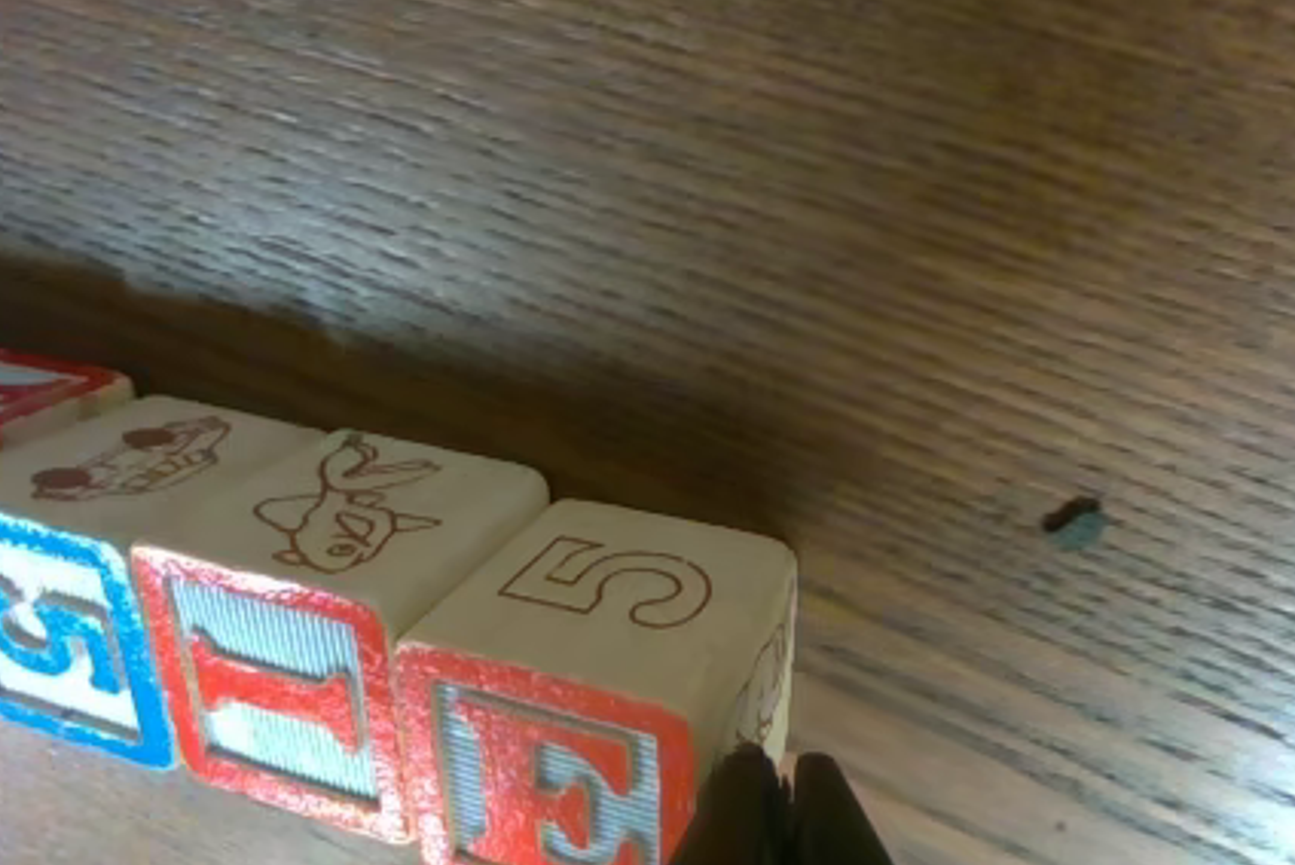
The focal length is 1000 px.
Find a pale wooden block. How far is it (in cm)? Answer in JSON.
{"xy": [313, 560], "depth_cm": 9.7}
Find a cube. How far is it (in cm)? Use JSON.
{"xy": [597, 664], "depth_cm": 8.9}
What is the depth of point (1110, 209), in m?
0.086
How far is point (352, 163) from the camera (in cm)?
10.8
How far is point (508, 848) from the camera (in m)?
0.097
